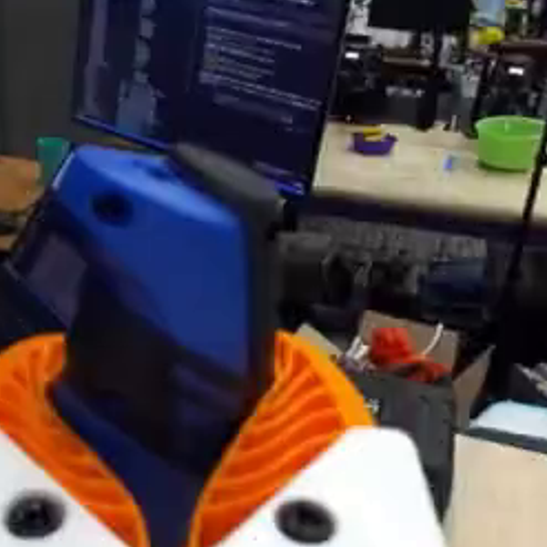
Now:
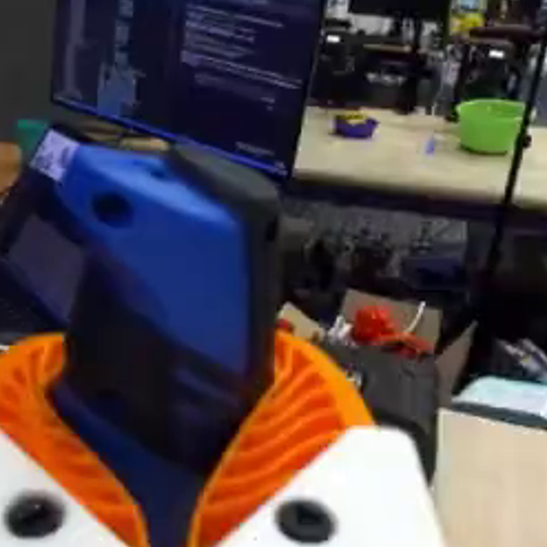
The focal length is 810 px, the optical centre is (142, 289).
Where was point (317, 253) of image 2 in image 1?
[335, 269]
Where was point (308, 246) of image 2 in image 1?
[326, 262]
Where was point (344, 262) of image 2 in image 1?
[361, 278]
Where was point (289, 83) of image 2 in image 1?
[308, 104]
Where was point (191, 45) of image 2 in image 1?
[211, 66]
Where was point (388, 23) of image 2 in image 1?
[407, 37]
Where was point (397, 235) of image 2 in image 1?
[415, 252]
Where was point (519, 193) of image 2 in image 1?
[538, 211]
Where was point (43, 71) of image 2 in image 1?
[62, 87]
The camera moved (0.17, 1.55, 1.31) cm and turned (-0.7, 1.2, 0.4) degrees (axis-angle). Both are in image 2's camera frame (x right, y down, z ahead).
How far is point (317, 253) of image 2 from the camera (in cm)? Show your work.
In image 1: (335, 269)
Lens distortion: small
Corrected for the turn = (335, 269) rotated by (0.7, -1.2, -0.4) degrees = (317, 258)
Disparity in y = 258 - 253 = 5 px, too small to triangulate
Depth ≈ 277.2 cm
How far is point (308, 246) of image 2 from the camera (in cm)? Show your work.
In image 1: (326, 262)
Lens distortion: small
Corrected for the turn = (326, 262) rotated by (0.7, -1.2, -0.4) degrees = (308, 251)
Disparity in y = 251 - 246 = 5 px, too small to triangulate
Depth ≈ 279.1 cm
